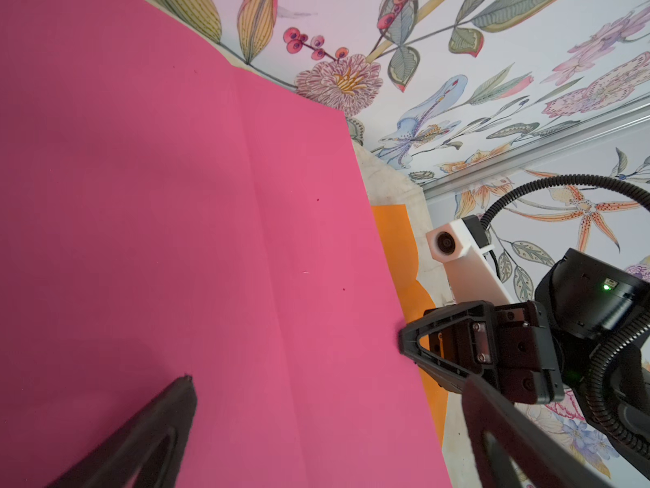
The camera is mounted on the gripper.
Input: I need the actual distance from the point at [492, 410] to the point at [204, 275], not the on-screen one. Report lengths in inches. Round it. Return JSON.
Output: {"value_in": 4}
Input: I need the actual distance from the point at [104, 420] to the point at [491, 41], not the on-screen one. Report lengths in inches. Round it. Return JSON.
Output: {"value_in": 13}
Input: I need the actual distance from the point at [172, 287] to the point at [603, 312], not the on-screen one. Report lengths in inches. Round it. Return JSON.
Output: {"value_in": 12}
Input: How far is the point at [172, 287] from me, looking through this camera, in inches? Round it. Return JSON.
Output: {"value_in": 4}
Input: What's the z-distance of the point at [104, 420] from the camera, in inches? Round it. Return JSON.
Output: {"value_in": 3}
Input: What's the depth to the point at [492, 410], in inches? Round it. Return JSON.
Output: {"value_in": 3}
